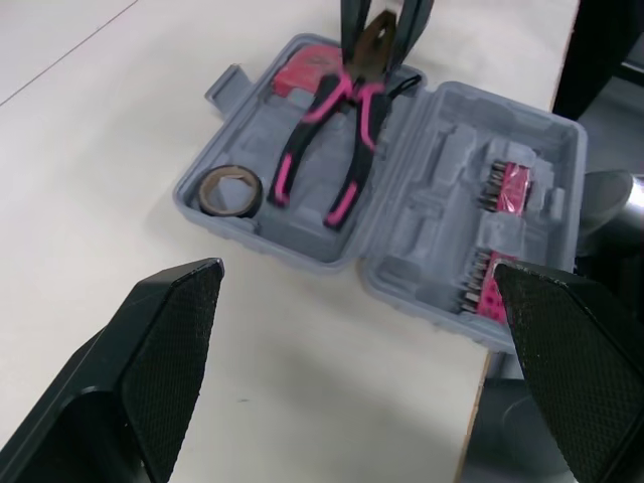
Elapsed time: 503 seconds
### Given 70 cm, is the red tape measure at 307,70 nearer the camera than that?
yes

### Say which is more distant from the camera: the spot at 520,100 or the spot at 260,398.
spot at 520,100

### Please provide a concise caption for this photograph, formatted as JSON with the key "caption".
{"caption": "Pliers with pink and black handles above a grey tool case on a pale tabletop"}

### Need the farther of the spot at 564,170 and the spot at 257,450 from the camera.
spot at 564,170

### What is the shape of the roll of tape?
A round ring

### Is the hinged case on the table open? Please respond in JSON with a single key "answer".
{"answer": "yes"}

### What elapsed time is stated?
The stated elapsed time is 503 seconds.

